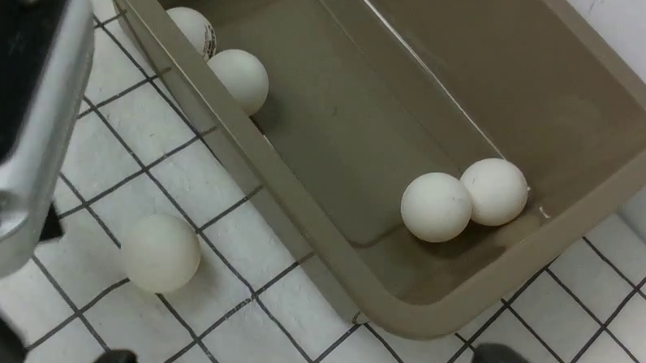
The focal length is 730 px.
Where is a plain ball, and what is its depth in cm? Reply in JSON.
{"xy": [434, 202], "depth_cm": 41.0}
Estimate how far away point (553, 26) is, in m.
0.425
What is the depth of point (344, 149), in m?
0.453
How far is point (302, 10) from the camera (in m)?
0.499
